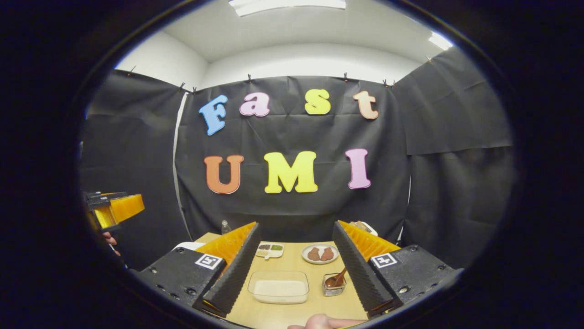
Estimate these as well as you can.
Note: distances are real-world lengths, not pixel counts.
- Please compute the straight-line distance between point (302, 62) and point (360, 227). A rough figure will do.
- 1725 millimetres.
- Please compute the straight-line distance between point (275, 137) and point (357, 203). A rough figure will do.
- 794 millimetres.
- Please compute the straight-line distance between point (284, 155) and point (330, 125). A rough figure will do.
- 436 millimetres.
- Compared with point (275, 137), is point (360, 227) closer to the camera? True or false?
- True.
